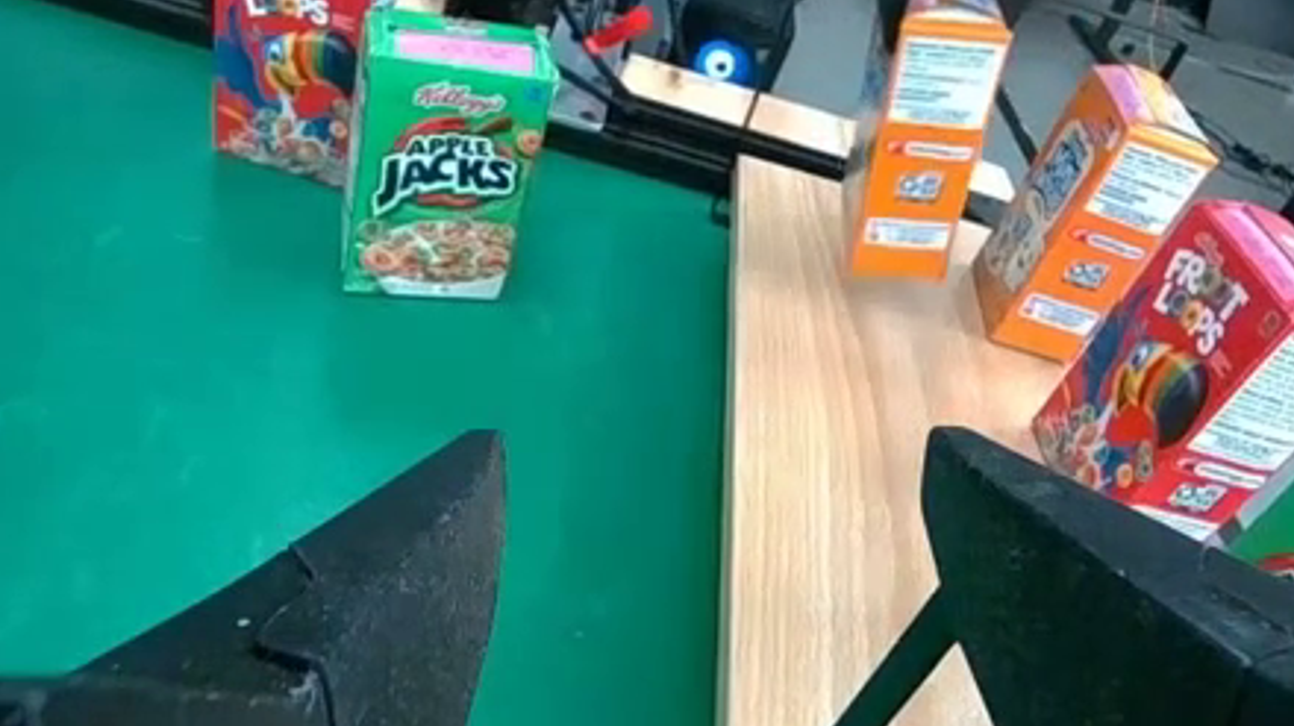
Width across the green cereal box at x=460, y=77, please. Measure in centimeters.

It's about 7.2 centimeters across.

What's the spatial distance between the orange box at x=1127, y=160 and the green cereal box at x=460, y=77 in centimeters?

~27.7 centimeters

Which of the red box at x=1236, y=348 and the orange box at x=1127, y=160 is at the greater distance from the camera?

The orange box, by depth.

